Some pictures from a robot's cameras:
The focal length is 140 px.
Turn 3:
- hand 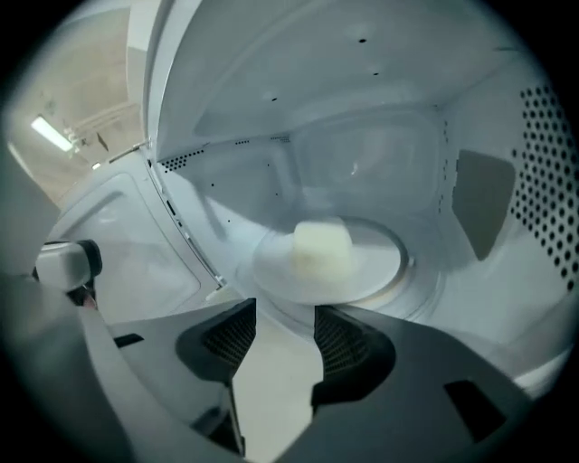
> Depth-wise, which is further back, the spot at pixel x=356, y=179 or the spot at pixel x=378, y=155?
spot at pixel x=356, y=179
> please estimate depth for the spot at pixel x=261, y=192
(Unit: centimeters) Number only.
25.8
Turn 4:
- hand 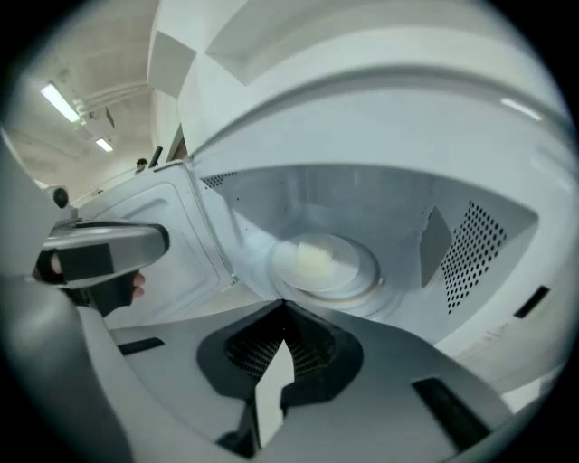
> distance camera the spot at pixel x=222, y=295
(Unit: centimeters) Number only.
25.1
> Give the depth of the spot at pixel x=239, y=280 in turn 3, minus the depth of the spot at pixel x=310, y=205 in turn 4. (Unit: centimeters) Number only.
-17.5
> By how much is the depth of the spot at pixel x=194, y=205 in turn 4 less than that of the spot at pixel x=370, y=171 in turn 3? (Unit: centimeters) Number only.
4.3
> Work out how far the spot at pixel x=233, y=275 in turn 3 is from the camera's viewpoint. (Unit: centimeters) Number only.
22.1
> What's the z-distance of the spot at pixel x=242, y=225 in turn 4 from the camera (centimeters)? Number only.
25.5
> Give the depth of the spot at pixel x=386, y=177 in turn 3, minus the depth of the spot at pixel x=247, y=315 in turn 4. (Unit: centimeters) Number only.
12.7
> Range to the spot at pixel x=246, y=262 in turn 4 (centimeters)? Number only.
27.7
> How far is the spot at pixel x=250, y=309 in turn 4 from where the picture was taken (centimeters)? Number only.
8.4
